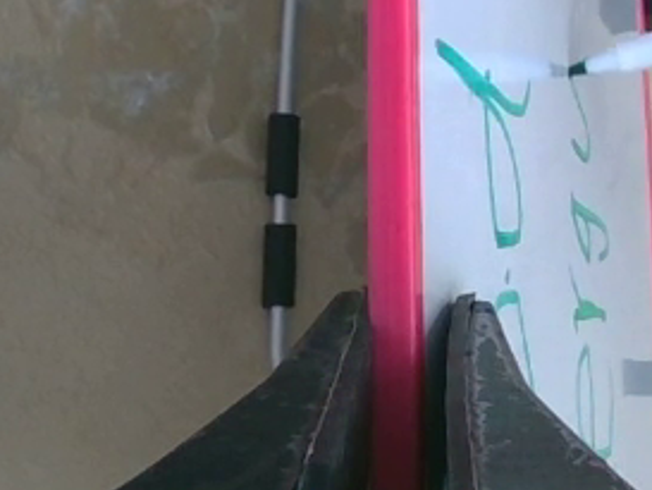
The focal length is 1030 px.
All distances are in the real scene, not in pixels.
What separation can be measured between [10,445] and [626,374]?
168mm

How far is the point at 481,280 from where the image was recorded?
0.158 metres

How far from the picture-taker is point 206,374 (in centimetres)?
31.8

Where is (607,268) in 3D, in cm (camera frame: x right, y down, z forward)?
(7.6, 0.6, 26.9)

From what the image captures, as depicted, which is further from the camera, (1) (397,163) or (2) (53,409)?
(2) (53,409)

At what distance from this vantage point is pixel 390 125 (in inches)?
5.21

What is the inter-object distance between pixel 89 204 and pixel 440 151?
18.2 centimetres

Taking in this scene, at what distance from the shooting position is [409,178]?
13.1 cm

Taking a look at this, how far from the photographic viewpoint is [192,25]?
12.85 inches

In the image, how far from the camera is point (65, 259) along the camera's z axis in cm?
30.2

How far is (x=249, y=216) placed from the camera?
32.9 centimetres

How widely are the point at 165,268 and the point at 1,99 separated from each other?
67 mm

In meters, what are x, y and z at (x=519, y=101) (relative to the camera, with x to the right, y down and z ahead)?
(0.037, -0.027, 0.191)

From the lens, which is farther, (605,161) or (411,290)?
(605,161)

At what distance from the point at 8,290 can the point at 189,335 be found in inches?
2.09

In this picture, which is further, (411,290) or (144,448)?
(144,448)

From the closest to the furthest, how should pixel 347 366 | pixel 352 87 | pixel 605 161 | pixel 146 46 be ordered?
1. pixel 347 366
2. pixel 605 161
3. pixel 146 46
4. pixel 352 87

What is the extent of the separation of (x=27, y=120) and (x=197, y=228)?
0.189 feet

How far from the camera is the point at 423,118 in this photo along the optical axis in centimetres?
13.8

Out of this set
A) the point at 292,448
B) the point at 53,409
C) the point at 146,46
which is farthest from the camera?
the point at 146,46

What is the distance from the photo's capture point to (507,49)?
0.186 meters

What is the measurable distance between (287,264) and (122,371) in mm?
58

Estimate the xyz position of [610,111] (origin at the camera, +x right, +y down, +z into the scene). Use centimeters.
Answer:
(8.2, -3.8, 28.6)
